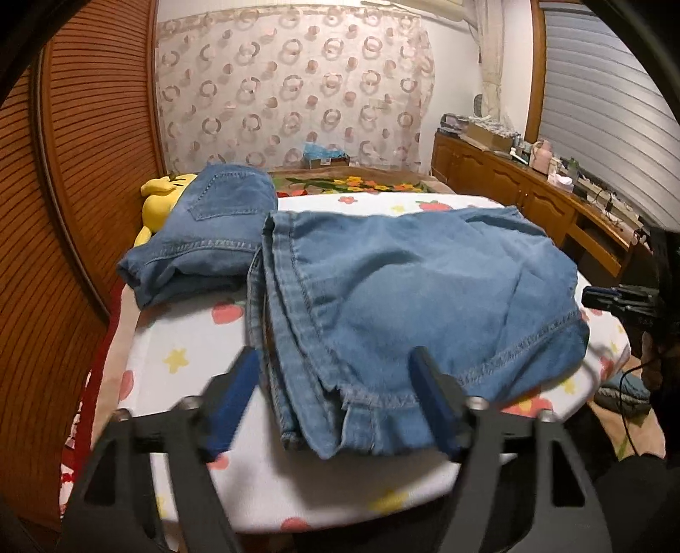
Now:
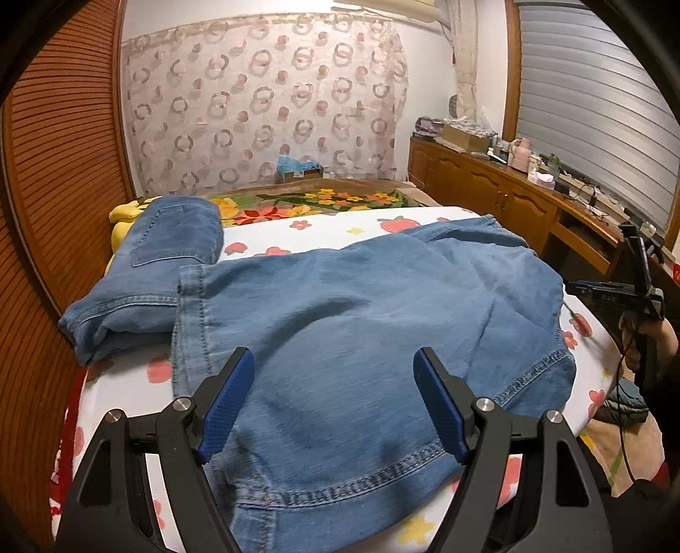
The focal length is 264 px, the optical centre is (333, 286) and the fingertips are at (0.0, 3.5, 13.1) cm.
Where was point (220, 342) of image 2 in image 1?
[311, 272]
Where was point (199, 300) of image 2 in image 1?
[289, 239]
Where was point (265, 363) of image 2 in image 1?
[350, 293]
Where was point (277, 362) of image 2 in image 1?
[360, 292]
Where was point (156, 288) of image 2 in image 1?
[230, 235]
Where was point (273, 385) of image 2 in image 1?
[357, 310]
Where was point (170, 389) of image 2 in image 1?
[240, 328]
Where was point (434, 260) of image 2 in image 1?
[470, 233]
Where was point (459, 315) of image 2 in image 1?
[494, 275]
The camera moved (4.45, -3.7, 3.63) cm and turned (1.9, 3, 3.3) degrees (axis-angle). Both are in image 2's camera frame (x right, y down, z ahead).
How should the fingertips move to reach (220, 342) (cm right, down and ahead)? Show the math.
In image 1: (311, 272)
Lens distortion: too large to triangulate
Depth by eye ≈ 15.3 cm
Right of the camera ≈ -7.2 cm
Down from the camera ≈ 3.5 cm
Offset = (right, down, depth) - fingertips = (-7.2, 3.5, 15.3) - (0.0, 3.5, 13.1) = (-7.2, 0.0, 2.2) cm
Between the fingers? no
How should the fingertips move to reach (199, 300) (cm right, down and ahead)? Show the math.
In image 1: (289, 239)
Lens distortion: too large to triangulate
Depth by eye ≈ 16.5 cm
Right of the camera ≈ -9.2 cm
Down from the camera ≈ 1.0 cm
Offset = (right, down, depth) - fingertips = (-9.2, 1.0, 16.5) - (0.0, 3.5, 13.1) = (-9.2, -2.5, 3.4) cm
Between the fingers? no
